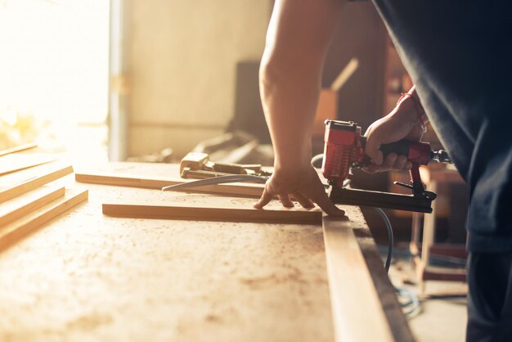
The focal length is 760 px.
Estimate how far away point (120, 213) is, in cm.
141.7
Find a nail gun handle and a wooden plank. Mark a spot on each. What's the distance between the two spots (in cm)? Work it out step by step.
Nail gun handle: at (406, 150), depth ≈ 152.7 cm
Wooden plank: at (214, 214), depth ≈ 141.9 cm
Gap in the image plane ≈ 40.0 cm
Depth gap = 152.7 − 141.9 = 10.8 cm
Straight-line distance = √(gap in the image plane² + depth gap²) = √(40.0² + 10.8²) = 41.4 cm
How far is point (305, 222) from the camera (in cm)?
142.0
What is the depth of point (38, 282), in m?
1.103
